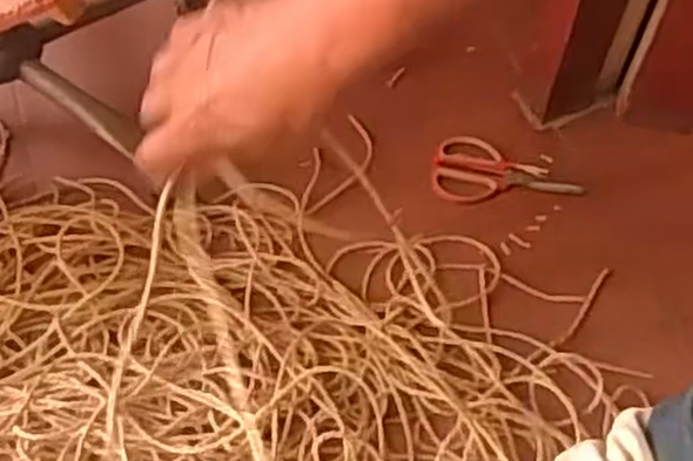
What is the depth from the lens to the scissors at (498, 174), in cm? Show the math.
Edge pixels: (430, 185), (582, 185)
Actual size across the view: about 17.4 cm
Apparent size = 582 - 430 = 152 px
Focal length: about 880 px
Depth = focal length * actual size / apparent size = 880 * 17.4 / 152 = 100.7 cm
